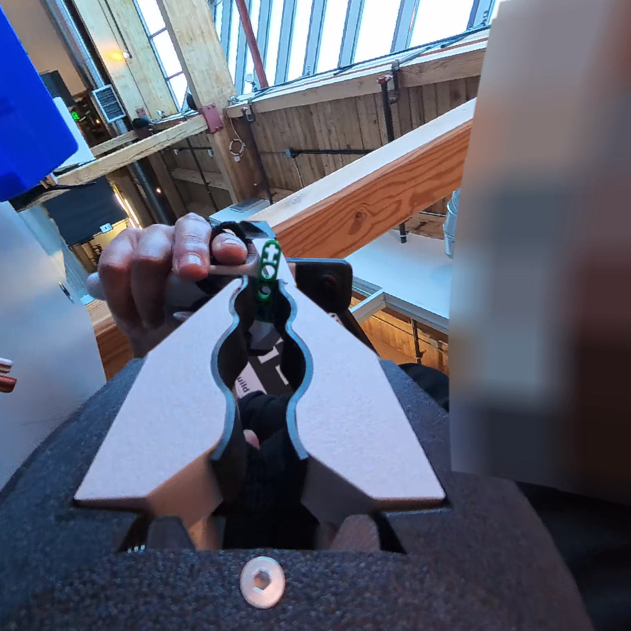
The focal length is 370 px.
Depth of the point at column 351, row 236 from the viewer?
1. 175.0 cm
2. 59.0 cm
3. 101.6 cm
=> 3.
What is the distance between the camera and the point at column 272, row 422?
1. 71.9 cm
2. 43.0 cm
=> 2.
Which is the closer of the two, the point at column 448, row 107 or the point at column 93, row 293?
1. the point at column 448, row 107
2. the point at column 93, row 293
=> 2.
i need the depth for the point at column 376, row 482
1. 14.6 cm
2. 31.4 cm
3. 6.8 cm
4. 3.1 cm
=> 3.
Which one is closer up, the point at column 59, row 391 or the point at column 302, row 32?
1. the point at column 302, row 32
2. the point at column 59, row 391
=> 2.
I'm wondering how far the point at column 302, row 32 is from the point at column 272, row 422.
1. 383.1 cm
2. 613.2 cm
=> 2.
